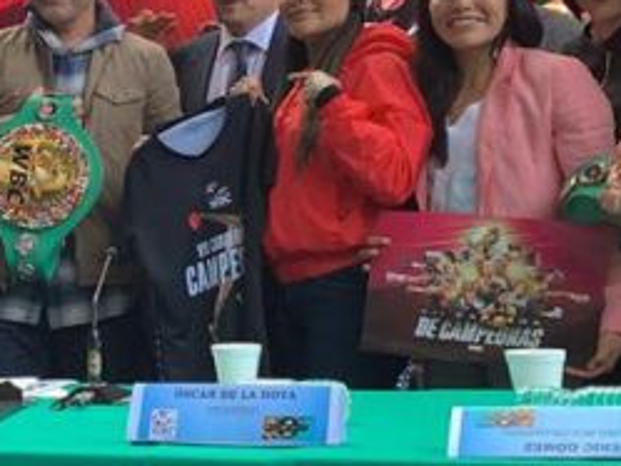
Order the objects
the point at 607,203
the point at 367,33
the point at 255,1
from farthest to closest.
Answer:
the point at 255,1, the point at 367,33, the point at 607,203

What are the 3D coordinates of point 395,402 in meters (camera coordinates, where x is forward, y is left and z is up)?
(1.94, -0.11, -0.22)

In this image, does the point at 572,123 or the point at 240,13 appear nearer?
the point at 572,123

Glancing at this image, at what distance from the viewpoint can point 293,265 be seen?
2865mm

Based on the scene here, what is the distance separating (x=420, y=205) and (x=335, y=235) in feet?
0.59

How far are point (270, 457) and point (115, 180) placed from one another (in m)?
1.75

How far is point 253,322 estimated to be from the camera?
111 inches

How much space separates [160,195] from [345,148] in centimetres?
43

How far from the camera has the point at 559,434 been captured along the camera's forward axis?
133 centimetres

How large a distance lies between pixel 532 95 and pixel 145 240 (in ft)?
2.59

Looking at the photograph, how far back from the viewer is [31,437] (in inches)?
63.0

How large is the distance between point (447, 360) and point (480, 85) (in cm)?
57

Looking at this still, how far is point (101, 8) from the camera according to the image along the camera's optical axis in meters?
3.25

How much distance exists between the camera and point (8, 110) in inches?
121

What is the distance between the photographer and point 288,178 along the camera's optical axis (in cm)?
287

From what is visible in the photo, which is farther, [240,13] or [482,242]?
[240,13]

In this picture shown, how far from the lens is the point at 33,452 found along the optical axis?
1.46 meters

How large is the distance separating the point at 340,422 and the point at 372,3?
431 cm

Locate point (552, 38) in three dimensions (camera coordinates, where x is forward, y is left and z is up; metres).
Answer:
(3.14, -0.51, 0.41)

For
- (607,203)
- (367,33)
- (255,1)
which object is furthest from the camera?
(255,1)

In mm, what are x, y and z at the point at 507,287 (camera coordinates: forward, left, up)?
(2422, -315, -86)

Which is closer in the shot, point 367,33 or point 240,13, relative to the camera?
point 367,33

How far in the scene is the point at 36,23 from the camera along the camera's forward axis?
3165 mm
